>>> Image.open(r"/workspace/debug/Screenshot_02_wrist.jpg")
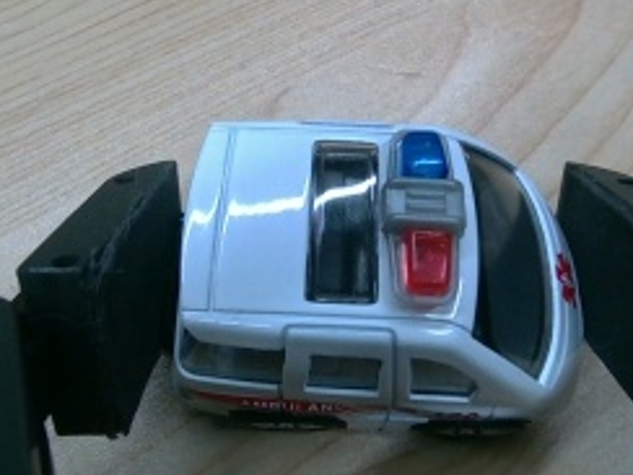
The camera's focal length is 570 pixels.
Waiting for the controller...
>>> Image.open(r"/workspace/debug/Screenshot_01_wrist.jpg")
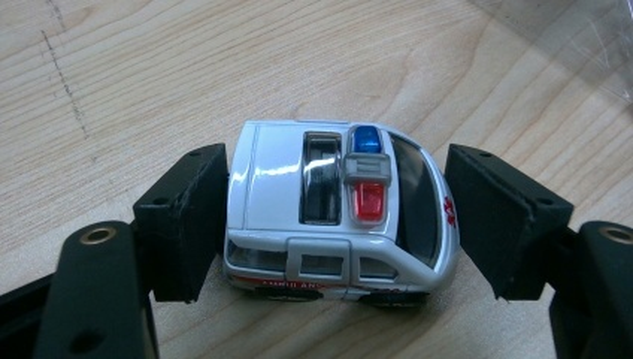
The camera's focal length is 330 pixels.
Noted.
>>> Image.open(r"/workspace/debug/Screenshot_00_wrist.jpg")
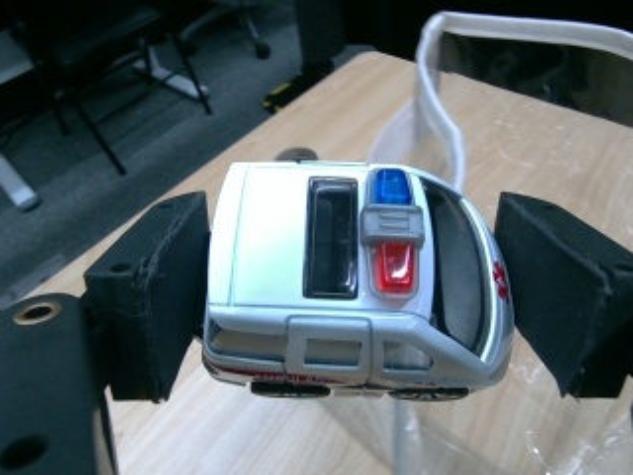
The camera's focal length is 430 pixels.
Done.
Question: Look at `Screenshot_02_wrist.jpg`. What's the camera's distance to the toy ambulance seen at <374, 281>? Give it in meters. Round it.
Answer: 0.08 meters.

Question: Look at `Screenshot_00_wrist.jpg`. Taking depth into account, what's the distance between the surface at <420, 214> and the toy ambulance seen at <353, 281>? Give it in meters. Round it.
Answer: 0.02 meters.

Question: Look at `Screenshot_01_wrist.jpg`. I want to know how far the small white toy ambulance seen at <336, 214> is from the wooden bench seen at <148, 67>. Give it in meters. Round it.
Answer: 0.10 meters.

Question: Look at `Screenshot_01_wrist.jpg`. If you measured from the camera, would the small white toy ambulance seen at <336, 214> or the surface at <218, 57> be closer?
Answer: The small white toy ambulance seen at <336, 214>.

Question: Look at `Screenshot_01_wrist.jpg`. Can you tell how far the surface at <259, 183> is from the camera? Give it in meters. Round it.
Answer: 0.08 meters.

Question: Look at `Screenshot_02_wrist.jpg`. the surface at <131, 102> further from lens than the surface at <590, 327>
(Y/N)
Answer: Y.

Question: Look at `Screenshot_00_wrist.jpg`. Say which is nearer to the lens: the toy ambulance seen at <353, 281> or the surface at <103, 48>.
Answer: The toy ambulance seen at <353, 281>.

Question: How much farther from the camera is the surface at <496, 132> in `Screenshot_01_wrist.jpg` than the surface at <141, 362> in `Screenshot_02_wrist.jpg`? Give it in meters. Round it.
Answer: 0.04 meters.

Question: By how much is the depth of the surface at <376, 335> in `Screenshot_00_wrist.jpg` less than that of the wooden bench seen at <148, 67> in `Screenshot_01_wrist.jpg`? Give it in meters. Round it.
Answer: 0.05 meters.

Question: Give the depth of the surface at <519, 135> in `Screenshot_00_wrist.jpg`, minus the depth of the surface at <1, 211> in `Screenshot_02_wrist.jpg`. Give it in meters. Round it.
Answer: 0.35 meters.

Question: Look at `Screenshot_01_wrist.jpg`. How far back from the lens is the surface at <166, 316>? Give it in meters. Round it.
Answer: 0.09 meters.

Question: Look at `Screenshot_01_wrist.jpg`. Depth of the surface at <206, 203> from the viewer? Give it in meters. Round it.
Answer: 0.08 meters.

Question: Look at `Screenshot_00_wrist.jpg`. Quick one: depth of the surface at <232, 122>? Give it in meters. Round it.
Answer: 1.71 meters.

